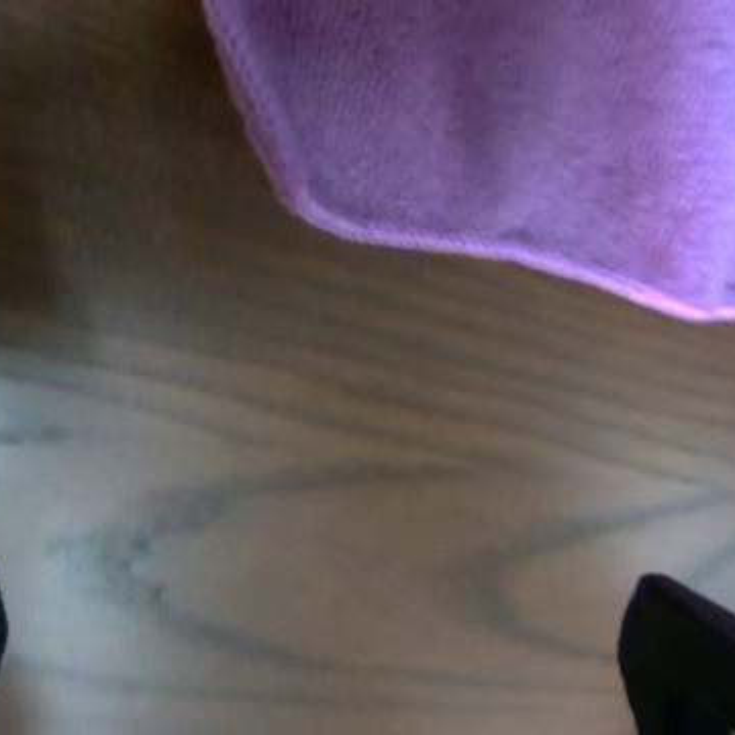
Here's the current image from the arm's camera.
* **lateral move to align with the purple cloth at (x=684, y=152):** 0.091 metres right
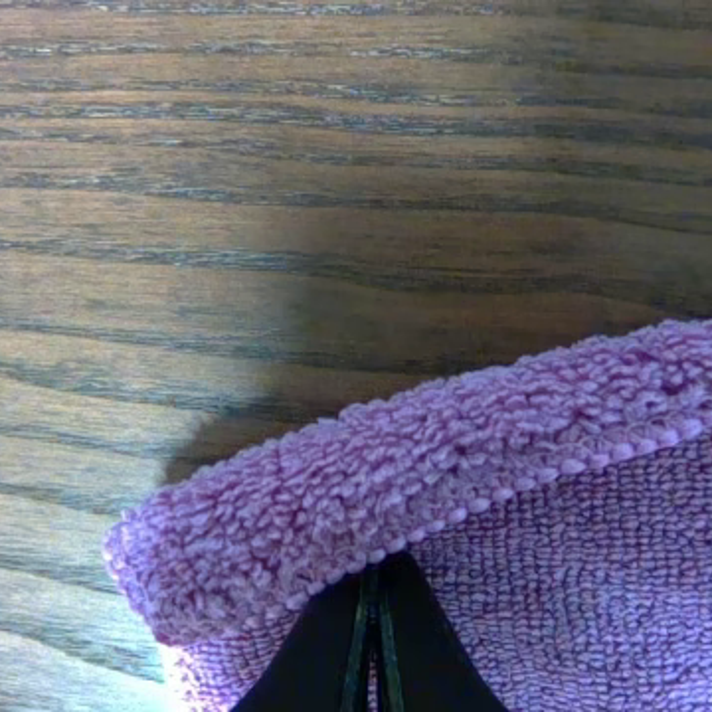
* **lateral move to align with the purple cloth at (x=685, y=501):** 0.042 metres right
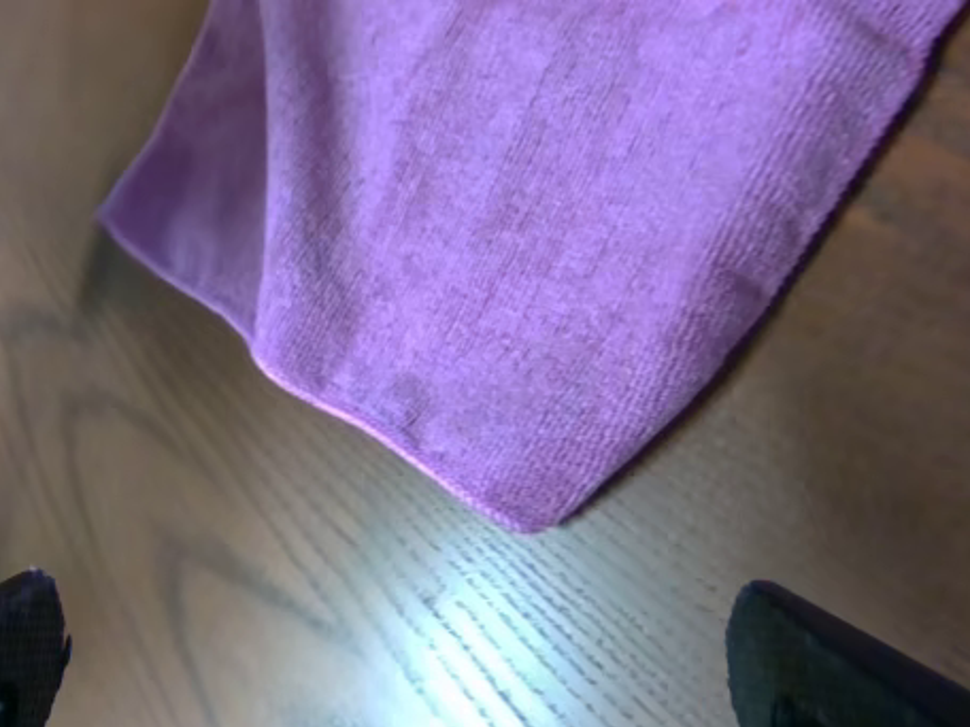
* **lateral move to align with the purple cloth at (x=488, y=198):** 0.031 metres right
